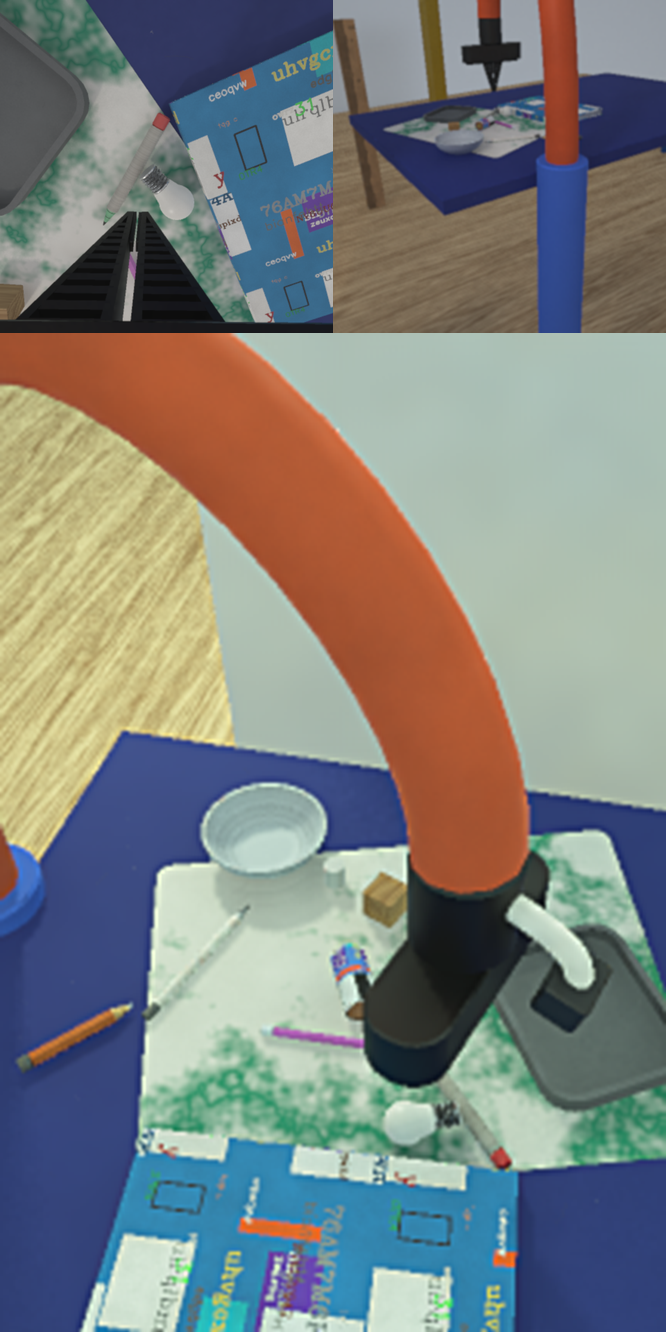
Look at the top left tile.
### How much distance separates the camera from the block at (1, 303) in inches? Digits only.
7.3

### Can you tell if the bulb at (168, 193) is more than 4.5 inches away from the camera? True or false?
true

### Estimate depth: the point at (64, 100). Give it in inches. Digits only.
6.3

### how far away is the pen at (136, 165) from the camera in this shot
Give it in inches. Digits only.
6.7

### Please estimate how far the point at (174, 14) lies from the book at (292, 173). Give it in inches. Digits only.
5.7

### How far does the book at (292, 173) lie from the point of view of this shot in inches? Digits only.
7.1

